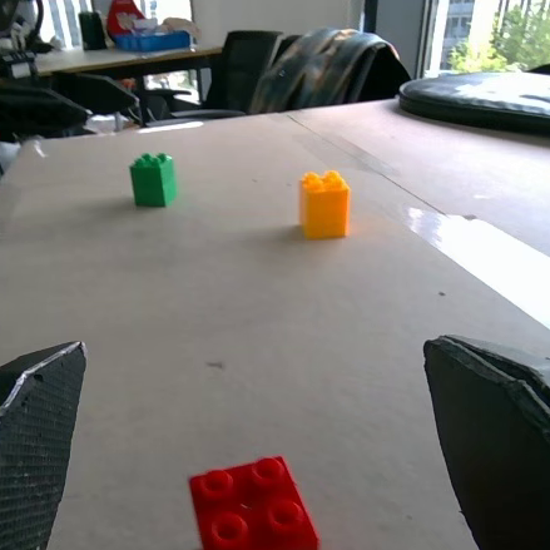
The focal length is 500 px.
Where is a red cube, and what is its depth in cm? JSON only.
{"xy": [254, 526], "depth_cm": 13.3}
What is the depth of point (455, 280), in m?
0.293
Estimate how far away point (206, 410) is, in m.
0.221
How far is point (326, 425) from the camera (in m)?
0.207
